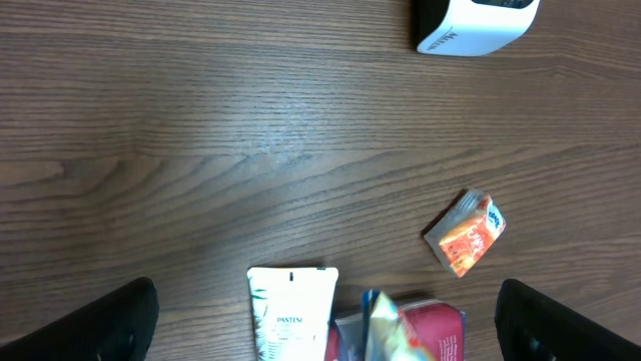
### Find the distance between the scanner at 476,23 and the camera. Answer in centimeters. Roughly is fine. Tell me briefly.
From where the picture was taken, the scanner at 476,23 is about 26 cm away.

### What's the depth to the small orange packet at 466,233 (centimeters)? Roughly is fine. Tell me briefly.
In camera coordinates, the small orange packet at 466,233 has a depth of 30 cm.

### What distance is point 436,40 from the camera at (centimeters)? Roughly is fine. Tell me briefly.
The camera is separated from point 436,40 by 28 cm.

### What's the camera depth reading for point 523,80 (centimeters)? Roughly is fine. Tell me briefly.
The camera is separated from point 523,80 by 35 cm.

